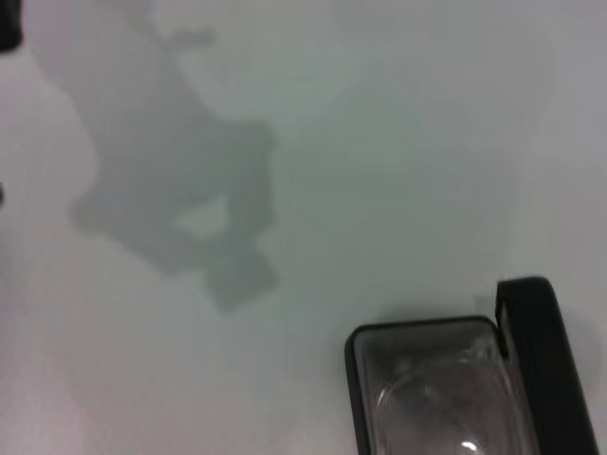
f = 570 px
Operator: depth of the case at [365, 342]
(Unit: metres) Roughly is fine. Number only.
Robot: 0.23
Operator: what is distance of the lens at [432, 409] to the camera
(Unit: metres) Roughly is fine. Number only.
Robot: 0.24
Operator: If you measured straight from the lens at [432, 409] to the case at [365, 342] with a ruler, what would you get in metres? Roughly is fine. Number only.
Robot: 0.04
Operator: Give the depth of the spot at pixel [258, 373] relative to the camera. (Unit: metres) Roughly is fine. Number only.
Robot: 0.23
